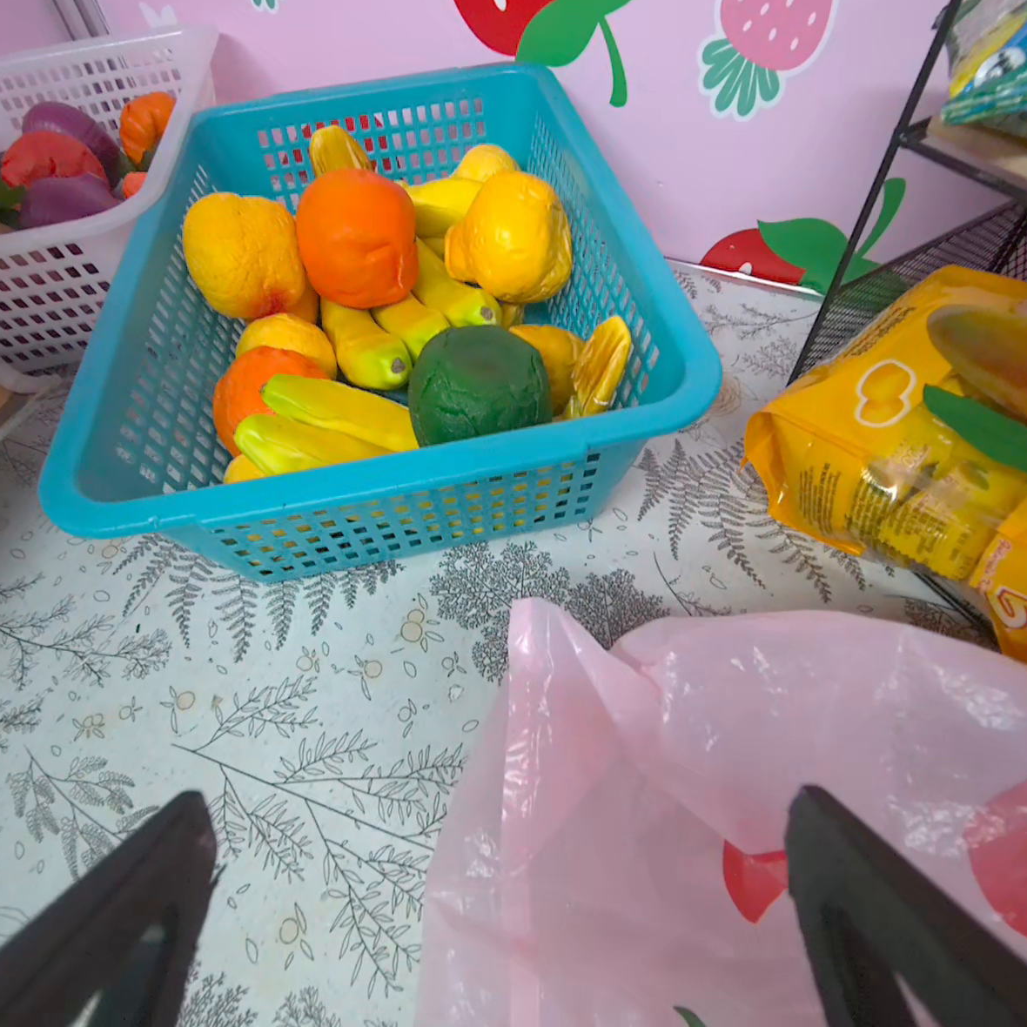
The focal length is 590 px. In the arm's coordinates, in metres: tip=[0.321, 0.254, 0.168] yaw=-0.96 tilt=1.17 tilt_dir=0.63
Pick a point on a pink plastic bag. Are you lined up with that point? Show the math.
Pink plastic bag: at (850, 732)
Spot straight below the gripper: (520, 936)
Offset right in the picture: about 0.102 m
Offset up in the picture: about 0.038 m
Picture right, in the arm's axes = (cos(yaw), sin(yaw)) = (cos(-0.96), sin(-0.96)) = (0.574, -0.819)
Picture up, in the arm's axes = (-sin(yaw), cos(yaw)) = (0.819, 0.574)
Move = offset right * picture right + offset up * picture up = 0.102 * (0.574, -0.819) + 0.038 * (0.819, 0.574) = (0.090, -0.062) m
New position = tip + move = (0.321, 0.254) + (0.090, -0.062) = (0.411, 0.192) m
Length of the move = sqrt(0.090^2 + (-0.062)^2) = 0.109 m
Lined up (within 0.02 m)? 0.109 >= 0.02, so no
